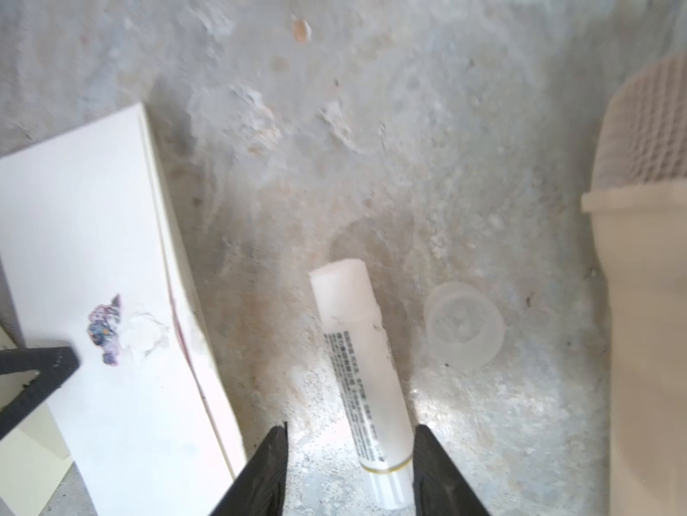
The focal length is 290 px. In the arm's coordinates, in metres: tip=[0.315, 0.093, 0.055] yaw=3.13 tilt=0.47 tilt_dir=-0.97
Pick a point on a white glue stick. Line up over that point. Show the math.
White glue stick: pixel (360, 357)
Where the gripper would land: (354, 411)
Gap right in the picture ~ 0.003 m
Gap up in the picture ~ 0.020 m
Picture right, in the arm's axes = (cos(yaw), sin(yaw)) = (cos(3.13), sin(3.13)) = (-1.000, 0.012)
Picture up, in the arm's axes = (-sin(yaw), cos(yaw)) = (-0.012, -1.000)
Move = gap right * picture right + gap up * picture up = 0.003 * (-1.000, 0.012) + 0.020 * (-0.012, -1.000) = (-0.003, -0.020) m
Goal = tip + move = (0.315, 0.093) + (-0.003, -0.020) = (0.312, 0.073) m
Length of the move = sqrt((-0.003)**2 + (-0.020)**2) = 0.02022 m
Lined up before moving (within 0.02 m)? 0.02022 >= 0.02, so no
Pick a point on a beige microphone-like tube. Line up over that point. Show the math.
Beige microphone-like tube: pixel (681, 290)
Where the gripper would land: (354, 411)
Gap right in the picture ~ 0.088 m
Gap up in the picture ~ 0.049 m
Picture right, in the arm's axes = (cos(yaw), sin(yaw)) = (cos(3.13), sin(3.13)) = (-1.000, 0.012)
Picture up, in the arm's axes = (-sin(yaw), cos(yaw)) = (-0.012, -1.000)
Move = gap right * picture right + gap up * picture up = 0.088 * (-1.000, 0.012) + 0.049 * (-0.012, -1.000) = (-0.089, -0.048) m
Goal = tip + move = (0.315, 0.093) + (-0.089, -0.048) = (0.226, 0.045) m
Length of the move = sqrt((-0.089)**2 + (-0.048)**2) = 0.101 m
Lined up before moving (within 0.02 m)? 0.101 >= 0.02, so no
